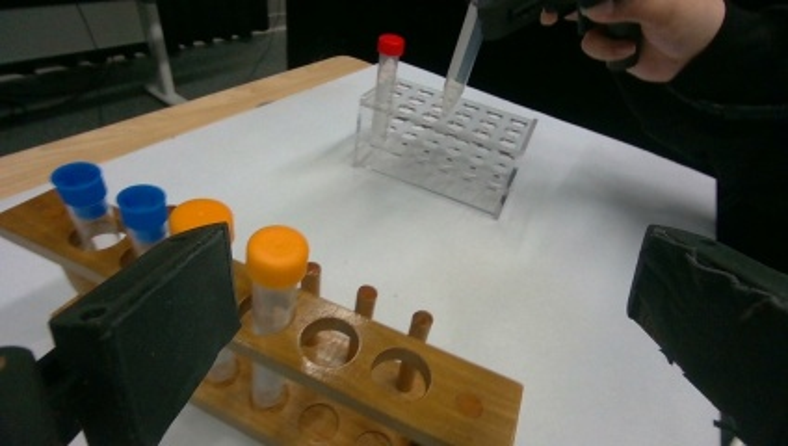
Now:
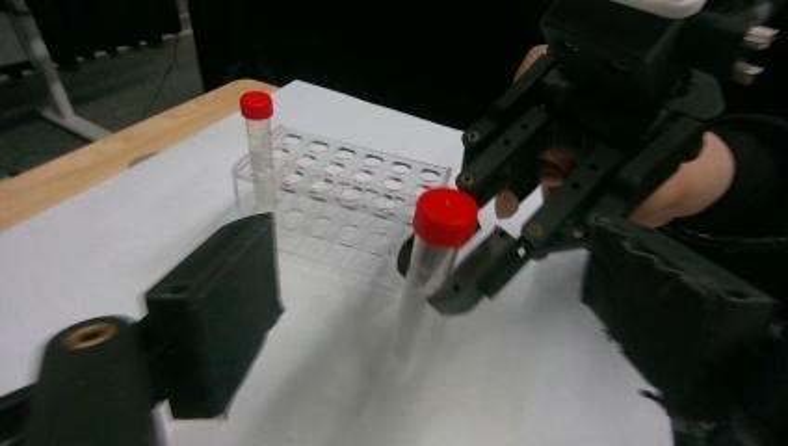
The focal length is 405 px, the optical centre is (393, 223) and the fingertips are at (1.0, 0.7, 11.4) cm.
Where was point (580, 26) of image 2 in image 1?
out of view
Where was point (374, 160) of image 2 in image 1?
[471, 109]
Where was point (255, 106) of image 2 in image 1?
[392, 44]
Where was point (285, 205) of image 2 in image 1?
[397, 132]
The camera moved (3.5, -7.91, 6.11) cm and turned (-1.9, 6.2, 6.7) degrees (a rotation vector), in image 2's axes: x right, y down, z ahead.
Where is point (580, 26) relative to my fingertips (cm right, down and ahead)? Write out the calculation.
Same point in image 1: out of view, so can't triangulate
Depth ≈ 14.8 cm
Right of the camera = (x − centre x) × depth ÷ focal length = (580 − 393) × 14.8 ÷ 405 = 6.8 cm
Down from the camera = (y − centre y) × depth ÷ focal length = (26 − 223) × 14.8 ÷ 405 = -7.2 cm
From the fingertips = (right, down, depth) − fingertips = (6.8, -7.2, 14.8) − (1.0, 0.7, 11.4) = (5.8, -7.9, 3.4) cm
Would closing now pinch that exact spot? no
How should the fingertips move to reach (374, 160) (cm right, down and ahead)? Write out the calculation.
Same point in image 1: (471, 109)
Lens distortion: small
Corrected for the turn = (471, 109) rotated by (1.9, -6.2, -6.7) degrees = (412, 90)
Parallax in y = 90 − 160 = -70 px
Pixels from centre = 90 − 223 = -133 px
Depth = (focal length × move down − pixels from centre × move ahead) ÷ parallax = (405 × (-7.91) − (-133) × 6.11) ÷ (-70) = (-3203.55 − (-812.63)) ÷ (-70) = -2390.92 ÷ (-70) = 34.2 cm
Right of the camera = (x − centre x) × depth ÷ focal length = (374 − 393) × 34.2 ÷ 405 = -1.6 cm
Down from the camera = (y − centre y) × depth ÷ focal length = (160 − 223) × 34.2 ÷ 405 = -5.3 cm
From the fingertips = (right, down, depth) − fingertips = (-1.6, -5.3, 34.2) − (1.0, 0.7, 11.4) = (-2.6, -6.0, 22.8) cm
Would closing now pinch that exact spot? no
